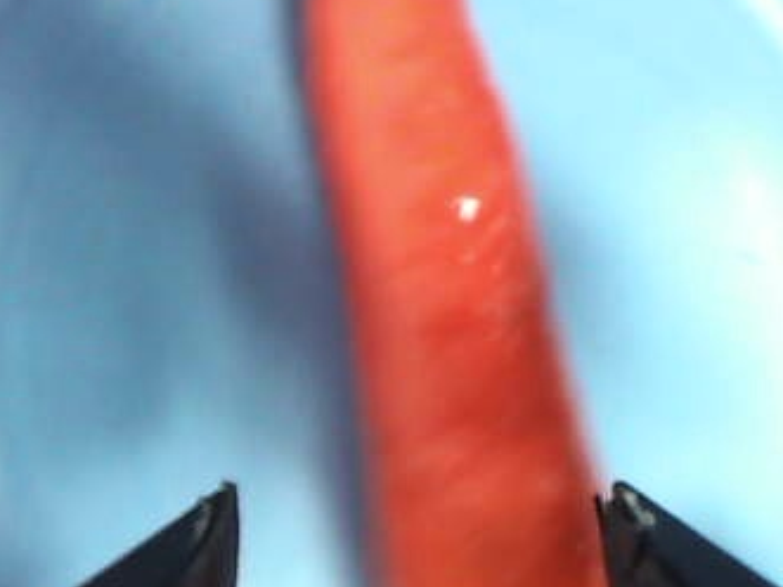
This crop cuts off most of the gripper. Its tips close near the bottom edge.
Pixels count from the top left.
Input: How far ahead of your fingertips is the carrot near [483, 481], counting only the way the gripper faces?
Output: Approx. 2.2 inches.
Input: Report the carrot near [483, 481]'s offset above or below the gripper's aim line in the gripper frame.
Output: 0.9 inches down.
